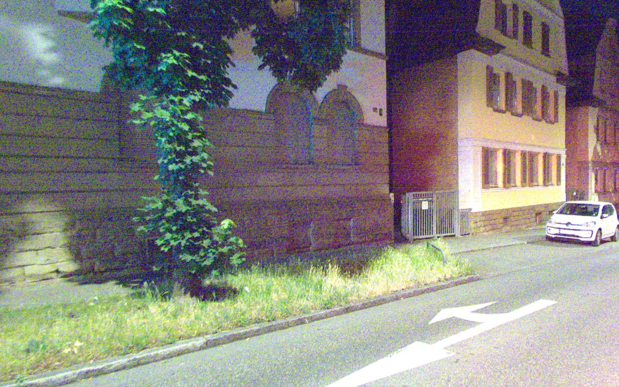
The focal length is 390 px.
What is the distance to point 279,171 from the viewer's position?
358 inches

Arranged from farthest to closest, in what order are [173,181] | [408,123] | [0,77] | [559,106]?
[559,106], [408,123], [0,77], [173,181]

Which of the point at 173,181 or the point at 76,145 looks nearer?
the point at 173,181

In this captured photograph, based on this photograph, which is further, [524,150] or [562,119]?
[562,119]

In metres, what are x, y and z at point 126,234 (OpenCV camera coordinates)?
(-3.21, 0.71, 7.08)

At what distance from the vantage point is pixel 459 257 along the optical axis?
9.61 meters

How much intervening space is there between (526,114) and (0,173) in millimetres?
18169

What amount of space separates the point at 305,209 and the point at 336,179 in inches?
49.9

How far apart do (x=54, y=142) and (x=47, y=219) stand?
46.7 inches

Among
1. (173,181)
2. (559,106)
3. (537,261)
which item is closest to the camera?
(173,181)

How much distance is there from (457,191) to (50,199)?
11.9 meters

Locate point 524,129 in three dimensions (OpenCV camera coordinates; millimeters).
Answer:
(9430, -2699, 16854)

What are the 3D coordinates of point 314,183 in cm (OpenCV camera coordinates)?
(13, -24, 973)

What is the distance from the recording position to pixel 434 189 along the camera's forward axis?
15.8 metres

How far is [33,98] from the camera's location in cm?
629

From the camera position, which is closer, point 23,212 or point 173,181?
point 173,181

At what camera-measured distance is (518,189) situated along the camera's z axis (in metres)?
16.6

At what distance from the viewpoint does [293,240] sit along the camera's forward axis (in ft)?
30.9

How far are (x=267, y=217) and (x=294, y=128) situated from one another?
2.21 metres

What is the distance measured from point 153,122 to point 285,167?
15.3 feet

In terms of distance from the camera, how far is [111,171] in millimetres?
6992

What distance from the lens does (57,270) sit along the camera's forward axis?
651 centimetres

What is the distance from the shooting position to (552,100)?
1910 centimetres
